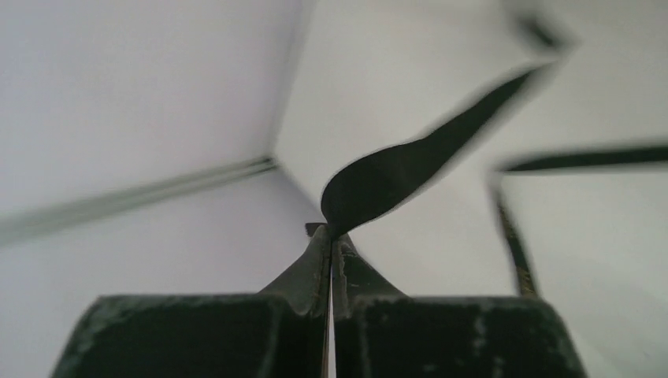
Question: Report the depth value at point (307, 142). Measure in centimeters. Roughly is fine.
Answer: Somewhere near 67 cm.

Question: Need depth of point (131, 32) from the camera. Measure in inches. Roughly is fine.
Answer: 18 in.

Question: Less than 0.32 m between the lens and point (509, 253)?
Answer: no

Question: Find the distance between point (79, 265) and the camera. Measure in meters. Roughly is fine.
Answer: It's about 0.54 m away.

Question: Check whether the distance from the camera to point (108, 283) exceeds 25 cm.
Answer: yes

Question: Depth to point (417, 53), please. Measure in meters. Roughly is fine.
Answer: That's 0.46 m.

